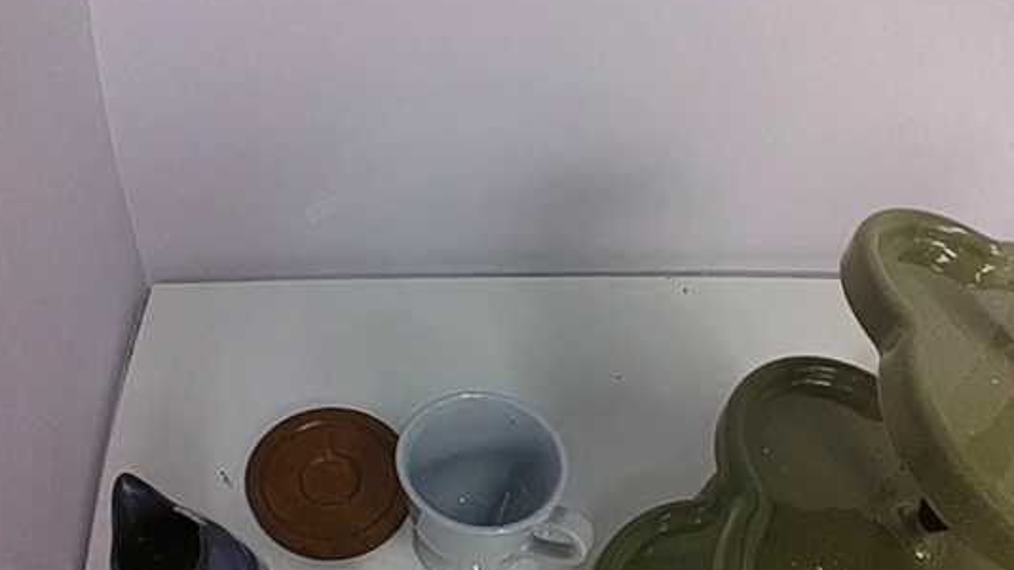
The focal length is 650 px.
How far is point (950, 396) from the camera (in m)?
0.181
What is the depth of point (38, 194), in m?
0.300
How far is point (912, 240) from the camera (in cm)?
24.2
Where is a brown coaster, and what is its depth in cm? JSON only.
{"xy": [323, 487], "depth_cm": 38.8}
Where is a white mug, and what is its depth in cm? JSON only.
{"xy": [479, 458], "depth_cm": 36.4}
